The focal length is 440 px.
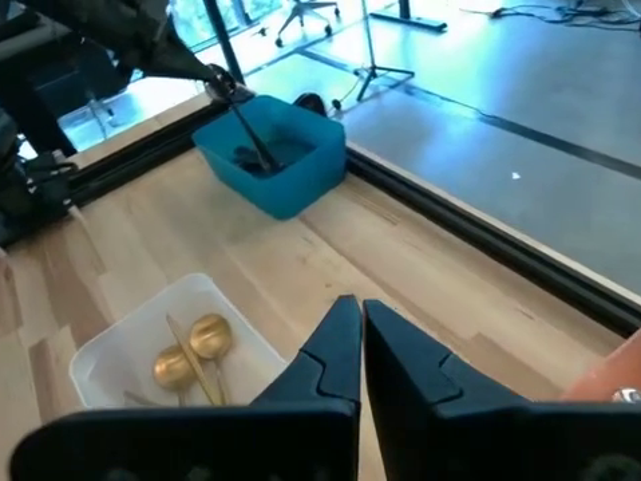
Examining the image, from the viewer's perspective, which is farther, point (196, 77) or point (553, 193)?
point (553, 193)

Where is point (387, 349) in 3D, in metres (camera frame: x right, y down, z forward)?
(0.012, 0.019, 0.077)

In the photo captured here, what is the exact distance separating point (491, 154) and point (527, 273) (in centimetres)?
168.3

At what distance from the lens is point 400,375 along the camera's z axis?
2.75 inches

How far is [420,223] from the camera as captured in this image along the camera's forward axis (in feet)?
1.512

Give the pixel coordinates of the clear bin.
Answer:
[113,353]

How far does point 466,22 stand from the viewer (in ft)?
9.680

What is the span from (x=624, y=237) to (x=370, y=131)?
4.112ft

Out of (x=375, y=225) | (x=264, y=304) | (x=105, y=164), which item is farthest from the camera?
(x=105, y=164)

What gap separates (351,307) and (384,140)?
2164mm

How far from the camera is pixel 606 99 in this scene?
199.5 cm

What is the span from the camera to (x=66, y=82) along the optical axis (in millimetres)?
2893

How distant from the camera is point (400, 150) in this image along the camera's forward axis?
2.079 meters

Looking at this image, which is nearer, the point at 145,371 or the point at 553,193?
the point at 145,371

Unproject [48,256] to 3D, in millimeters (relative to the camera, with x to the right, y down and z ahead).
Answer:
(-353, 21, 566)

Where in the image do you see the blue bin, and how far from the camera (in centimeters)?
(273, 160), 58.5 centimeters

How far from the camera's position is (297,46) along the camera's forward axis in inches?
129.52

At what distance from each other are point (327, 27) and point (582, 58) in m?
1.856

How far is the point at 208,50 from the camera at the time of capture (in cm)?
326.3
